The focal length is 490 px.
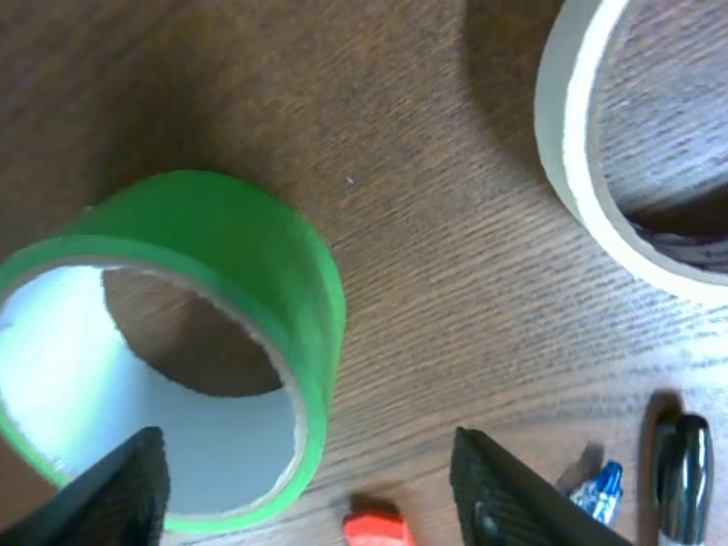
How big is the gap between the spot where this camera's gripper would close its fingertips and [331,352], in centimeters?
4.0

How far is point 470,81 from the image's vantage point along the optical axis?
0.405 feet

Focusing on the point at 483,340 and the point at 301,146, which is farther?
the point at 483,340

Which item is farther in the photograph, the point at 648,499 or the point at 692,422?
the point at 648,499

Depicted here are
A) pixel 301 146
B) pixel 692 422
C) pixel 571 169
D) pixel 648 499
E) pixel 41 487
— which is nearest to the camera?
pixel 571 169

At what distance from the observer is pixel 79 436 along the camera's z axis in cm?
13.5

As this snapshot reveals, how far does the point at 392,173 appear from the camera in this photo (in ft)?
0.44

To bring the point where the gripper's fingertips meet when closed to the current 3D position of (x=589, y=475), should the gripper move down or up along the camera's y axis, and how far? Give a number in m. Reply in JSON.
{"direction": "down", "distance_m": 0.035}

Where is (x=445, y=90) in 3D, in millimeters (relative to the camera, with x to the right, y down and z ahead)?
(20, -45, 125)

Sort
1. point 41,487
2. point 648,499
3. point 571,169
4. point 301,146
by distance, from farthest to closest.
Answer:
point 41,487 → point 648,499 → point 301,146 → point 571,169

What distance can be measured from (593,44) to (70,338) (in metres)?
0.15

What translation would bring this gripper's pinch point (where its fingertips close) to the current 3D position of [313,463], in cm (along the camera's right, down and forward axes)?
(-0.2, 1.1, 2.3)

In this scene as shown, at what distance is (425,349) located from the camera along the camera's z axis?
15.9 centimetres

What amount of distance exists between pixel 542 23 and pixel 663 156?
4.5 cm

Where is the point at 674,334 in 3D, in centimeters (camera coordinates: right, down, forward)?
(8.9, 1.8, 15.1)

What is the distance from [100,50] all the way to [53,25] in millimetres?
14

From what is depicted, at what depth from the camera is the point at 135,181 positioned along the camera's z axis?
0.458 feet

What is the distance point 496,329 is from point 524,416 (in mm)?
35

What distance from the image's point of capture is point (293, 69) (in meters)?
0.12

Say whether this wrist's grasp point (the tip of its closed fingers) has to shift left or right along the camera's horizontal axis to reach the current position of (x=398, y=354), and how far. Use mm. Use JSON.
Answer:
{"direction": "right", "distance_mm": 21}

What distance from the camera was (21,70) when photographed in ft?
0.42

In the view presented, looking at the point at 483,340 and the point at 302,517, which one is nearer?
the point at 483,340

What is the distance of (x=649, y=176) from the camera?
5.16 inches

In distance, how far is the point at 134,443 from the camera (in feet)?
0.26

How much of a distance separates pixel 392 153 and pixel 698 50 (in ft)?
0.23

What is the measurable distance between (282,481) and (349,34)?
11.1 cm

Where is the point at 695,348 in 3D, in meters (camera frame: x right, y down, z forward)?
(0.096, 0.022, 0.153)
